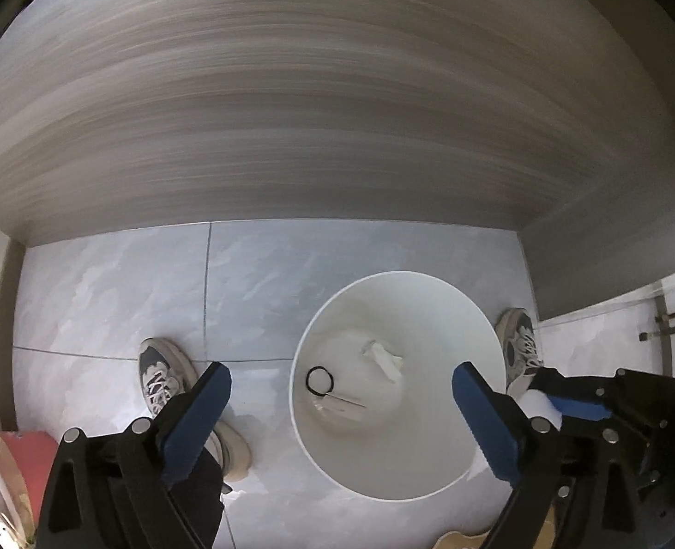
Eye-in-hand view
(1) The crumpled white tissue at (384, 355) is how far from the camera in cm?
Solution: 48.8
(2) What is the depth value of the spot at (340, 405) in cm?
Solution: 46.4
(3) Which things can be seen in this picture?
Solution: There is a white bin holding a black ring and pale scraps, a pair of sneakers, blue-padded gripper jaws, a wood-grain panel, a tiled floor and part of a red object.
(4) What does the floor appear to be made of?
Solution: Glossy pale tiles
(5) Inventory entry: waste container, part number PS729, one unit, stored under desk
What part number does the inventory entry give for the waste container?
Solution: The part number given is PS729.
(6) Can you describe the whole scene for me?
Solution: The camera looks down into an open white container standing on a pale tiled floor, with a few bits of litter at its bottom. Dark gripper parts with blue pads reach in from the lower edge, and someone's shoes are visible on either side. A grey-brown wood-grain panel fills the upper part of the view.
